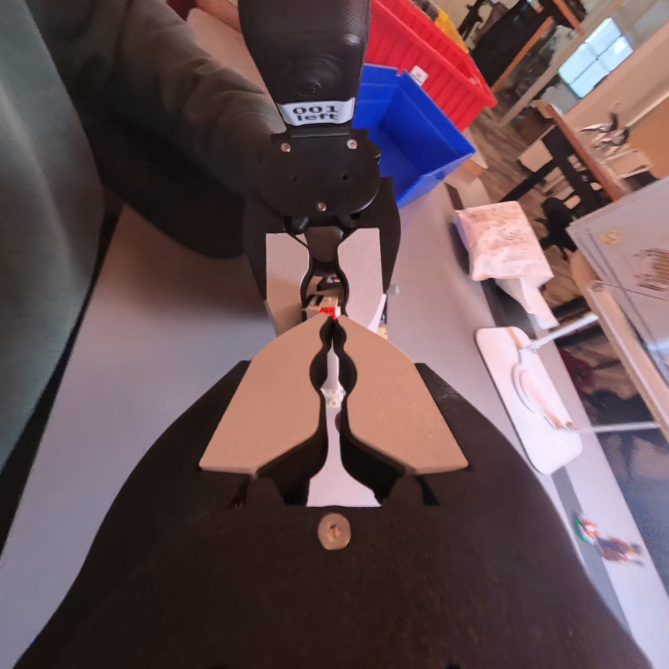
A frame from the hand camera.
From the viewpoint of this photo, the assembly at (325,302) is 162mm away.
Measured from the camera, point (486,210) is 581mm away.
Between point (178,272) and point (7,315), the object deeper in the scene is point (178,272).
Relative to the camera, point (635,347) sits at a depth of 316mm.
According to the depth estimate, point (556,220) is 2116mm from the camera.
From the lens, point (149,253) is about 258mm away.
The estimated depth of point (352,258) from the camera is 170mm.
